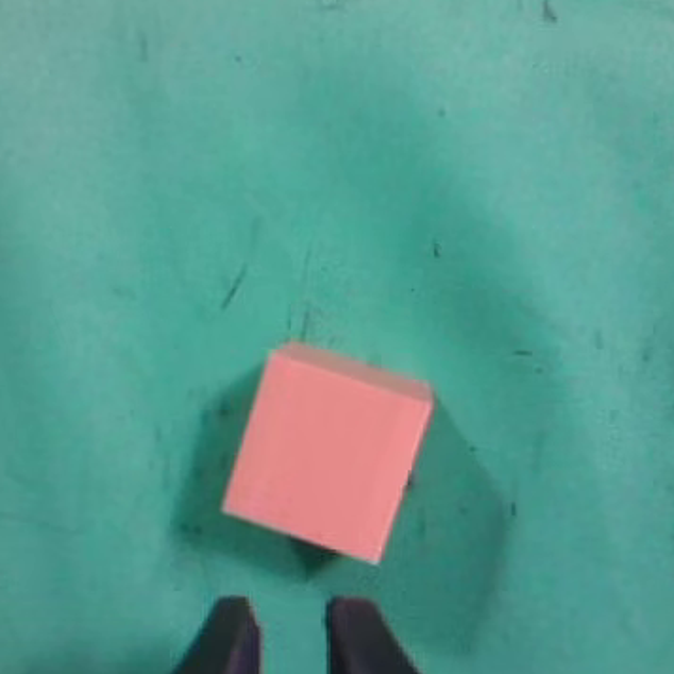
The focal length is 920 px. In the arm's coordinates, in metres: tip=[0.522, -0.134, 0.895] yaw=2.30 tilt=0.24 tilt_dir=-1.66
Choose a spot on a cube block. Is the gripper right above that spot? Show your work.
Cube block: pixel (327, 450)
Where the gripper would land: (322, 487)
Offset right in the picture ≈ 0.000 m
Offset up in the picture ≈ 0.006 m
Picture right, in the arm's axes = (cos(yaw), sin(yaw)) = (cos(2.30), sin(2.30)) = (-0.666, 0.746)
Picture up, in the arm's axes = (-sin(yaw), cos(yaw)) = (-0.746, -0.666)
Move = offset right · picture right + offset up · picture up = 0.000 · (-0.666, 0.746) + 0.006 · (-0.746, -0.666) = (-0.004, -0.004) m
Goal = tip + move = (0.522, -0.134) + (-0.004, -0.004) = (0.518, -0.138) m
Distance to move = √((-0.004)² + (-0.004)²) = 0.006 m
Lined up (within 0.02 m)? 0.006 < 0.02, so yes
